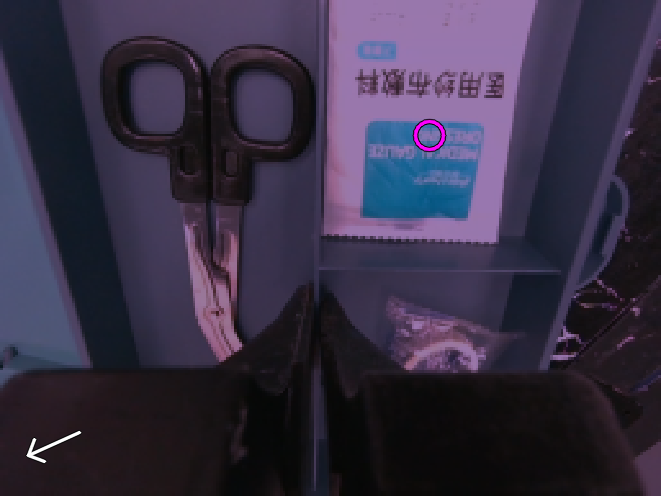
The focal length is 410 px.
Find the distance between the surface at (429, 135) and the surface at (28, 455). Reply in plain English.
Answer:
The Euclidean distance from the surface at (429, 135) to the surface at (28, 455) measures 12.3 cm.
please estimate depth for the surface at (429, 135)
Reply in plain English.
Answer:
The distance between the camera and the surface at (429, 135) comes out to 12.6 cm.
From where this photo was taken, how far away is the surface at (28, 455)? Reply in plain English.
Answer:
From the viewpoint of this photo, the surface at (28, 455) is 2.9 cm away.
